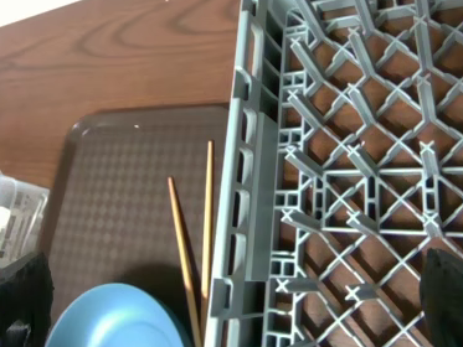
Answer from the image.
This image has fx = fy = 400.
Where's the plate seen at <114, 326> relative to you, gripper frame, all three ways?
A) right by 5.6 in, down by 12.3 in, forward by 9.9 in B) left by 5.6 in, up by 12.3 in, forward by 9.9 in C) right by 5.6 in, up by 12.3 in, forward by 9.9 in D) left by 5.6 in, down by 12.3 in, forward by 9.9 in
D

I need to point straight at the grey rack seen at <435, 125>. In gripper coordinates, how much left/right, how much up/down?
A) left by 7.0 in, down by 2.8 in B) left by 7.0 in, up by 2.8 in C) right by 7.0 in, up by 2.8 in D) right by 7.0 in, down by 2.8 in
D

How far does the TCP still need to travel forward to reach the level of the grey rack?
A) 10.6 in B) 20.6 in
A

